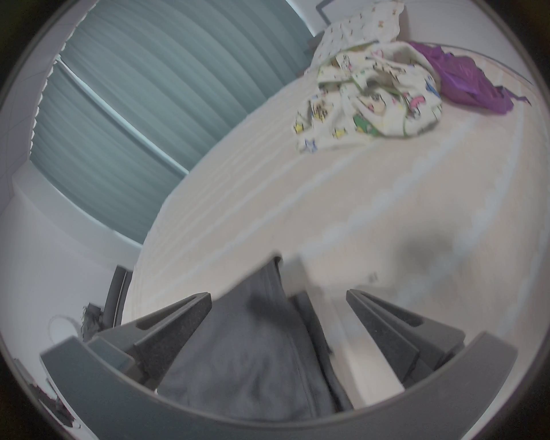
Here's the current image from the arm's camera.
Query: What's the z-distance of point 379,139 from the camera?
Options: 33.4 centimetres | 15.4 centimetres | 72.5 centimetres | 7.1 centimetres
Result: 15.4 centimetres
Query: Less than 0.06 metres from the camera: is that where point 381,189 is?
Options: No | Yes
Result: No
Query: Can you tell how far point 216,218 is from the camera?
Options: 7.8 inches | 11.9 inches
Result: 11.9 inches
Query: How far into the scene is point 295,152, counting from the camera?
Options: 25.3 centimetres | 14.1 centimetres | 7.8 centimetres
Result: 25.3 centimetres
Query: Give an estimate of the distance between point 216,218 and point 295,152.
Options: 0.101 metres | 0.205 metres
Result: 0.205 metres
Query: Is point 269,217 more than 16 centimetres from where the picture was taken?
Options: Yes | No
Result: Yes
